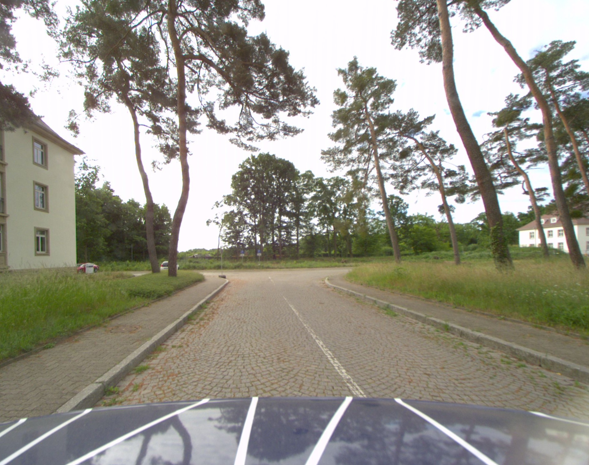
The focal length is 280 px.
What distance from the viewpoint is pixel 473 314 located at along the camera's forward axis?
770 centimetres

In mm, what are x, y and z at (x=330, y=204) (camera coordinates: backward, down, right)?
(-80300, -7538, 9270)

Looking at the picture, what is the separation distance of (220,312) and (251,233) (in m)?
70.2

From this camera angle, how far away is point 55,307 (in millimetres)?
5166

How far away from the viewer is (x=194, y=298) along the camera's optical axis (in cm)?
1098

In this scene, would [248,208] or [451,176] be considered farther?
[248,208]

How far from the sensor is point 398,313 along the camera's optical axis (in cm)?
835

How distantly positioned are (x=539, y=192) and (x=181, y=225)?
43.7m

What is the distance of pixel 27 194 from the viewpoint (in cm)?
1820

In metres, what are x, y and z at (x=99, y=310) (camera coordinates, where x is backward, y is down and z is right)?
(-6.52, 2.04, -5.15)

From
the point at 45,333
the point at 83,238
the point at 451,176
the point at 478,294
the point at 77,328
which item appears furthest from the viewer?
the point at 83,238

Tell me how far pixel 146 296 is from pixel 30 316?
4.69 m

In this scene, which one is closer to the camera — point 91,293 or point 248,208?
point 91,293

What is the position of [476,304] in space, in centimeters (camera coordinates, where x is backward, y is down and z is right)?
(-814, 199, 482)

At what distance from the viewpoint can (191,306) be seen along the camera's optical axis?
359 inches

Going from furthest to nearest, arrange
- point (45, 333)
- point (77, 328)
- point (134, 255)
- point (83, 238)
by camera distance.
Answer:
point (134, 255) → point (83, 238) → point (77, 328) → point (45, 333)

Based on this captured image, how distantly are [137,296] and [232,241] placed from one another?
57.8 metres

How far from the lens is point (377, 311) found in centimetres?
920

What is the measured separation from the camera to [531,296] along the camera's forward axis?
7.42m

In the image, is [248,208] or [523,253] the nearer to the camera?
[523,253]

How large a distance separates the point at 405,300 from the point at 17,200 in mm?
24959

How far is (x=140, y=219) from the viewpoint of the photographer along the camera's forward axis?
69740 mm

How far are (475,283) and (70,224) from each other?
95.5ft
